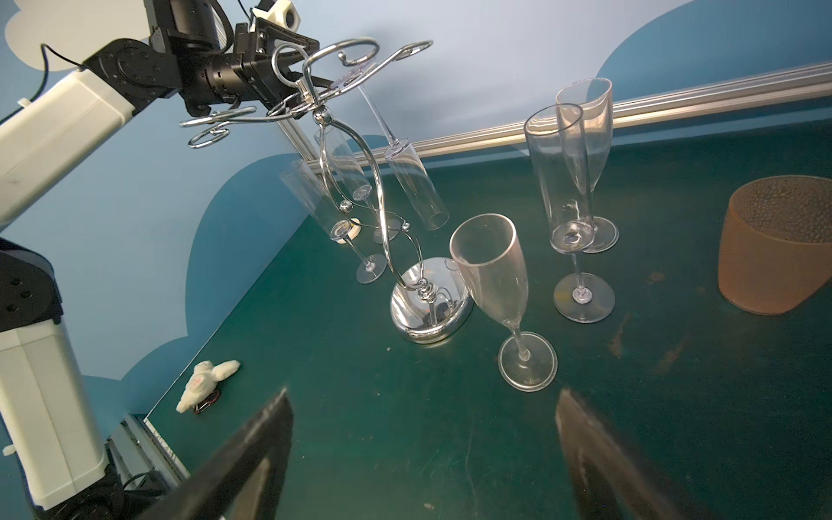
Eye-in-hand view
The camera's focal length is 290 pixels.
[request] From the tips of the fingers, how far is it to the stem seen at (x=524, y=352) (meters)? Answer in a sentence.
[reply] The gap from the gripper tips to the stem seen at (x=524, y=352) is around 0.294 m.
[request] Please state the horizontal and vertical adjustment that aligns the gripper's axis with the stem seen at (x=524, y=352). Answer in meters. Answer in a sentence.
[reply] To line the gripper up with the stem seen at (x=524, y=352) in its own frame, it should move 0.129 m to the right and 0.184 m down.
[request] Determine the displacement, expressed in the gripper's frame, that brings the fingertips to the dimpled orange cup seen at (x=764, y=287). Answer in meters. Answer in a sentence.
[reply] In the end effector's frame, the offset from the fingertips to the dimpled orange cup seen at (x=764, y=287) is 0.328 m to the right, 0.077 m down and 0.159 m forward.
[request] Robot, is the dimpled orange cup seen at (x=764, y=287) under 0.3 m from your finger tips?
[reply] no
